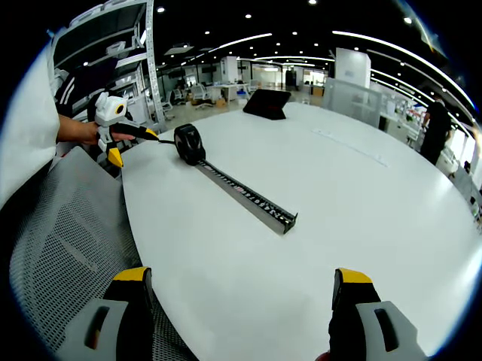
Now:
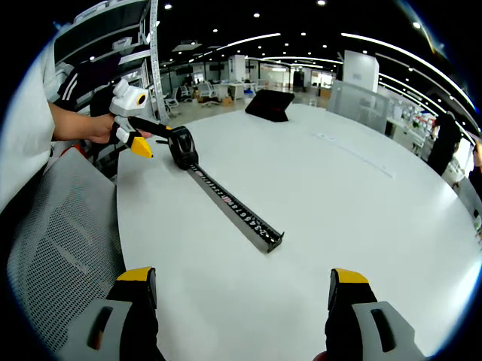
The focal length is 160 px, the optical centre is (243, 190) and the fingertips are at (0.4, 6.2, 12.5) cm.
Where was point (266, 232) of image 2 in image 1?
[281, 214]
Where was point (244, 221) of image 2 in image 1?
[259, 207]
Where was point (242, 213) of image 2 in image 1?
[255, 200]
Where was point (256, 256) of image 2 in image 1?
[270, 239]
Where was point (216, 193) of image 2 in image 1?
[228, 184]
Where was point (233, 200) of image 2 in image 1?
[246, 189]
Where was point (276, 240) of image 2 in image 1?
[291, 221]
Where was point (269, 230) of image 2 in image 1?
[283, 213]
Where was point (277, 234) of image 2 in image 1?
[291, 215]
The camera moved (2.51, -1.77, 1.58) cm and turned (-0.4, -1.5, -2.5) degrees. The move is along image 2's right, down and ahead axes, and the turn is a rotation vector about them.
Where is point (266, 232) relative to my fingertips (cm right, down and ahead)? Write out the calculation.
Same point in image 1: (281, 214)
Lens distortion: small
Without the rotation = (281, 214) rotated by (0.4, 1.5, 2.5) degrees = (284, 215)
Disparity in x = 284 − 266 = 18 px
Pixels from centre = 284 − 243 = 41 px
Depth = (focal length × move right − pixels from centre × move ahead) / disparity = (160 × 2.51 − 41 × 1.58) / 18 = (401.6 − 64.78) / 18 = 336.82 / 18 = 18.7 cm
Right of the camera = (x − centre x) × depth / focal length = (266 − 243) × 18.7 / 160 = 2.7 cm
Down from the camera = (y − centre y) × depth / focal length = (232 − 190) × 18.7 / 160 = 4.9 cm
Offset = (right, down, depth) − fingertips = (2.7, 4.9, 18.7) − (0.4, 6.2, 12.5) = (2.3, -1.3, 6.2) cm
Between the fingers? no
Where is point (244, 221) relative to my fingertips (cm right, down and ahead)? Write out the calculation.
Same point in image 1: (259, 207)
Lens distortion: small
Without the rotation = (259, 207) rotated by (0.4, 1.5, 2.5) degrees = (262, 207)
Disparity in x = 262 − 244 = 18 px
Pixels from centre = 262 − 243 = 19 px
Depth = (focal length × move right − pixels from centre × move ahead) / disparity = (160 × 2.51 − 19 × 1.58) / 18 = (401.6 − 30.02) / 18 = 371.58 / 18 = 20.6 cm
Right of the camera = (x − centre x) × depth / focal length = (244 − 243) × 20.6 / 160 = 0.1 cm
Down from the camera = (y − centre y) × depth / focal length = (221 − 190) × 20.6 / 160 = 4.0 cm
Offset = (right, down, depth) − fingertips = (0.1, 4.0, 20.6) − (0.4, 6.2, 12.5) = (-0.3, -2.2, 8.1) cm
Between the fingers? no
